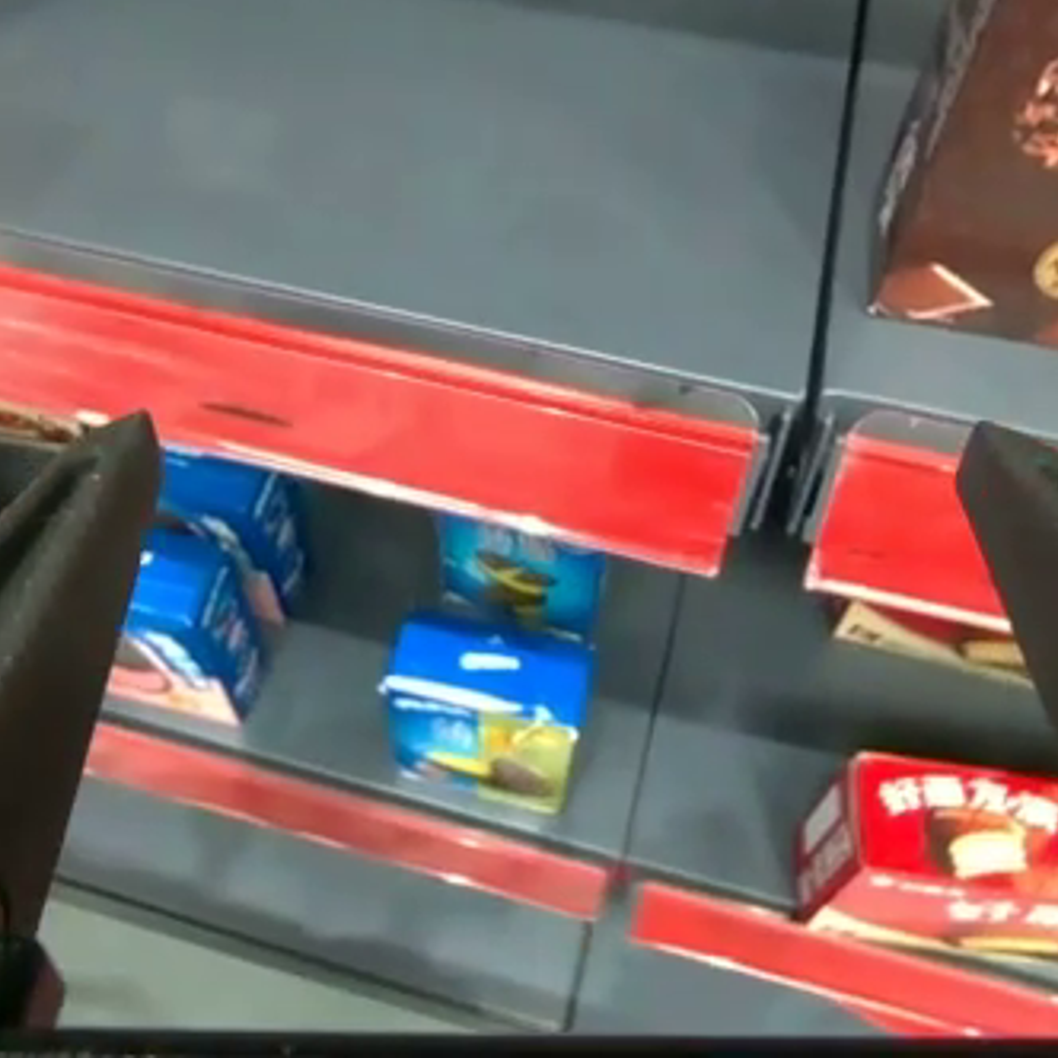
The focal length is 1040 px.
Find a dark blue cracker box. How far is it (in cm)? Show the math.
Location: (485, 686)
Endpoints: (384, 685), (579, 730)
Size in the image = √((579 − 384)² + (730 − 685)²) = 200 px
Actual size ≈ 9.3 cm
Depth = focal length × actual size ÷ size in the image = 1040 × 9.3 ÷ 200 = 48.4 cm
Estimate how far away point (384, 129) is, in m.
0.285
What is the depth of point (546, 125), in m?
0.285
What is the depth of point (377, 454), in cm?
25.9
